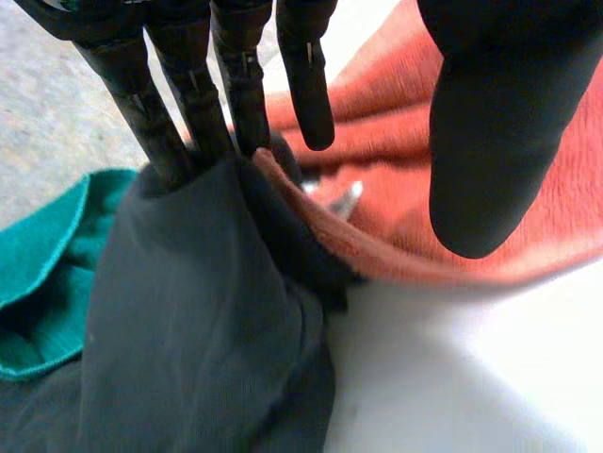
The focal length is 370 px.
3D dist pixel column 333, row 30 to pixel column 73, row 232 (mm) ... 479
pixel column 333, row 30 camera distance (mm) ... 581
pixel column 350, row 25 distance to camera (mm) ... 542
